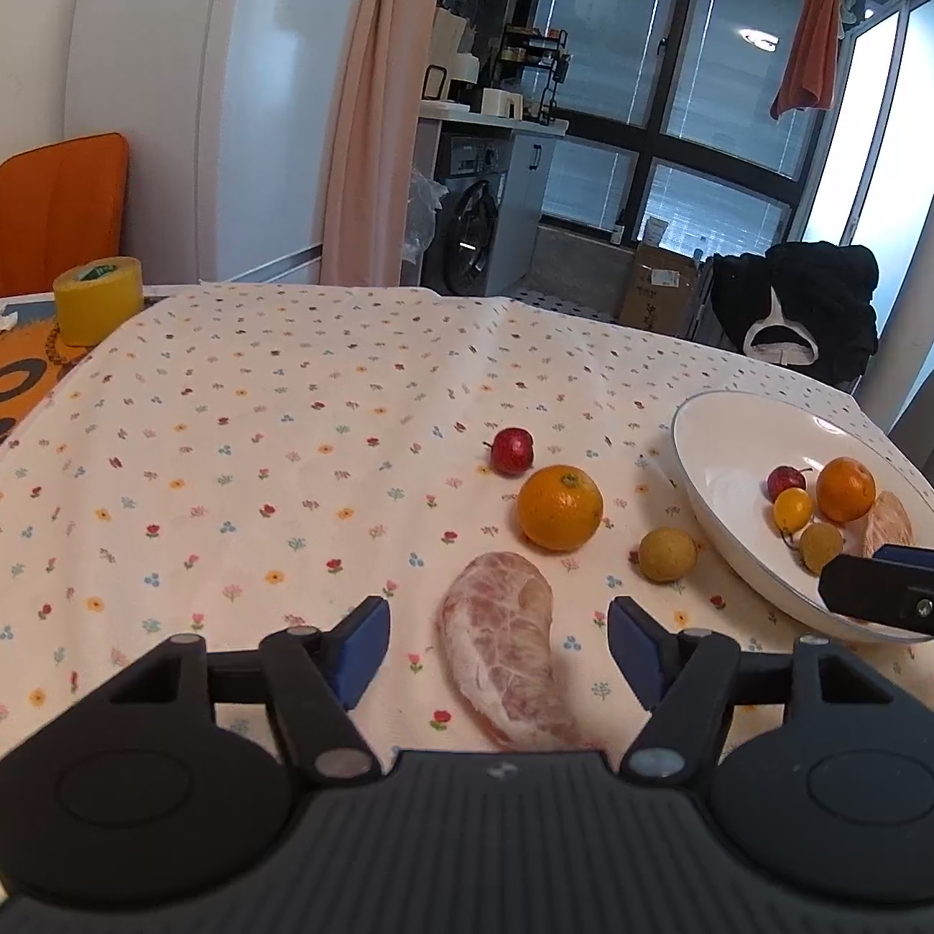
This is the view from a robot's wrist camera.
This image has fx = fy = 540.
### If someone at the camera is told to take the rightmost of the two, which do they pick, the small red fruit @ (511, 452) or the dull yellow-brown round fruit @ (667, 552)?
The dull yellow-brown round fruit.

### If the arm was aimed at the dull yellow-brown round fruit @ (667, 552) but stopped at the small red fruit @ (511, 452), on which side of its target did it miss, right or left?
Left.

